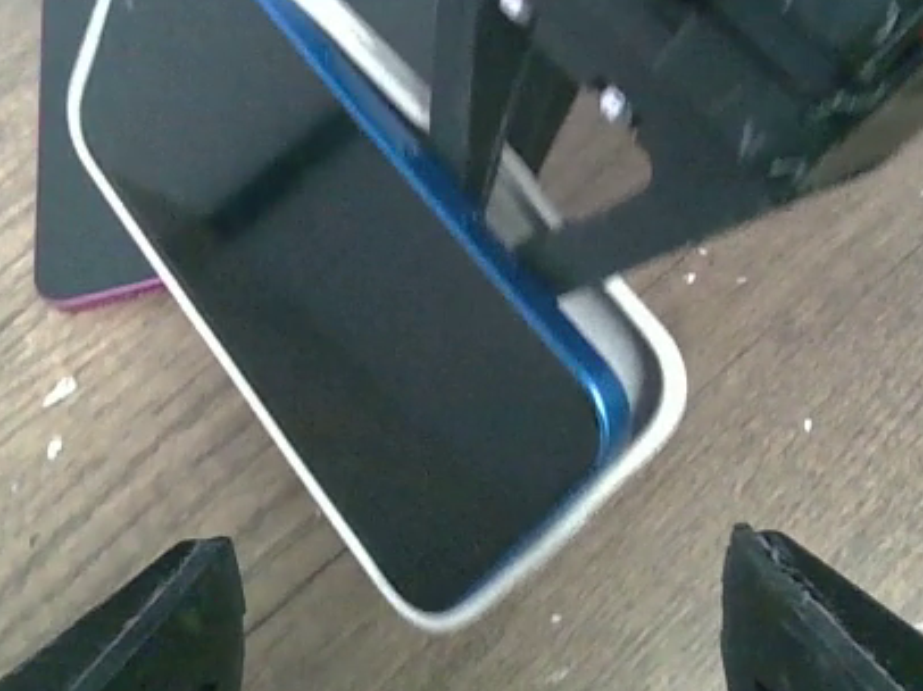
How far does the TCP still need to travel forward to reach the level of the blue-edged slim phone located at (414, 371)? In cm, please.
6.3

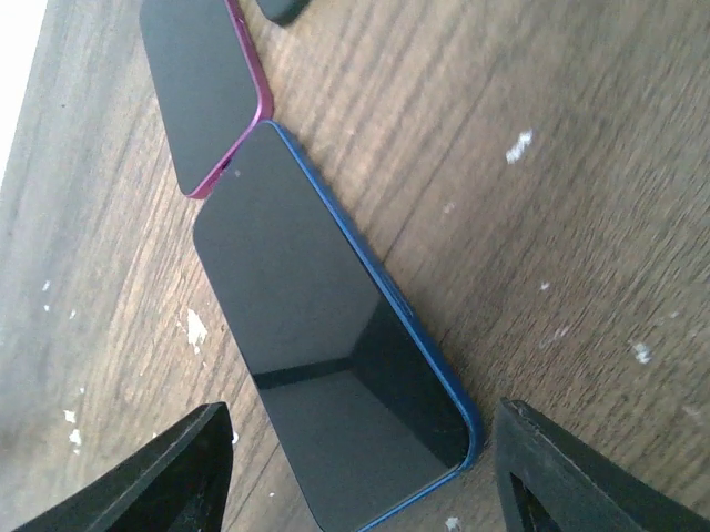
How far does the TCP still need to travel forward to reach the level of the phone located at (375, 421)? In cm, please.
2.8

